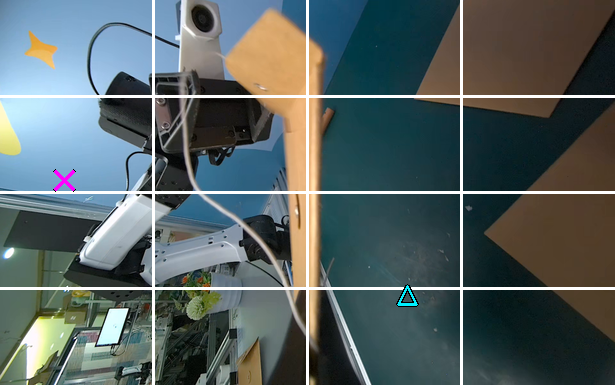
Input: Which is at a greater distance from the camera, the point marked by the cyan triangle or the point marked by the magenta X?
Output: point marked by the magenta X
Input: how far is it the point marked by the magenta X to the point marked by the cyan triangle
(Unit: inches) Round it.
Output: 35
